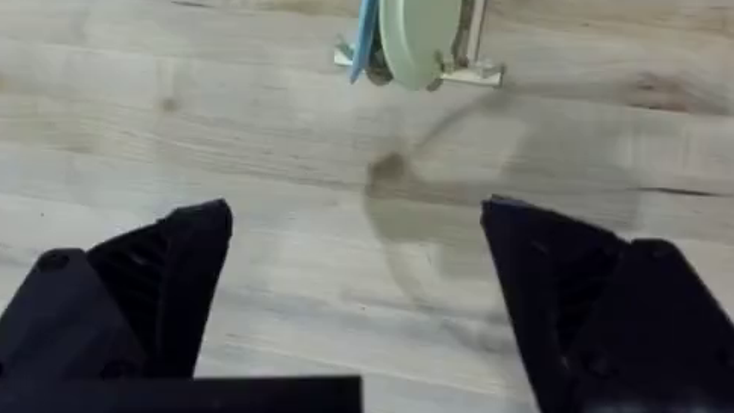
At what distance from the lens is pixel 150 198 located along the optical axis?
472 mm

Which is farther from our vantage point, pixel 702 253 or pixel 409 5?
pixel 702 253

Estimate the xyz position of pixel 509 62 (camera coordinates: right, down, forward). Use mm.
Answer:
(108, -109, 417)

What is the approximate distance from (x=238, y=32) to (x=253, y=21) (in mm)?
15

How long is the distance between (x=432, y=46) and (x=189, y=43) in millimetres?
211

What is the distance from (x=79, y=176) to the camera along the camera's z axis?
0.479m

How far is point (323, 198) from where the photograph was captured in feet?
1.478

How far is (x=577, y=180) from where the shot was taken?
0.421m

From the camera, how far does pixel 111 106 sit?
0.466 meters

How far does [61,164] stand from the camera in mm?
480

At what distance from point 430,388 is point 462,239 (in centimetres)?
12.4

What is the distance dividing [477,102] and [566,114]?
66mm

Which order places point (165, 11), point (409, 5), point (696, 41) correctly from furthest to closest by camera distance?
point (165, 11) → point (696, 41) → point (409, 5)

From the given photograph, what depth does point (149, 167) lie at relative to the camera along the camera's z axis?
1.537 ft

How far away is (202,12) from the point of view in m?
0.445

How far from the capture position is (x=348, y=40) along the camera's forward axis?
432mm

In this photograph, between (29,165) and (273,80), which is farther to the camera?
(29,165)

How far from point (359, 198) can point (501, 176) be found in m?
0.113

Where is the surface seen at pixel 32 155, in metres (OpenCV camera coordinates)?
(-0.297, -0.046, 0.482)

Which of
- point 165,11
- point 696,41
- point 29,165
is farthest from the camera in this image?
point 29,165

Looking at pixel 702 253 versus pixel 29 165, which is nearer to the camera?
pixel 702 253

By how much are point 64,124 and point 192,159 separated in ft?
0.404

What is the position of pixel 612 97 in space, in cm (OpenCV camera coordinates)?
(18.1, -8.1, 41.0)
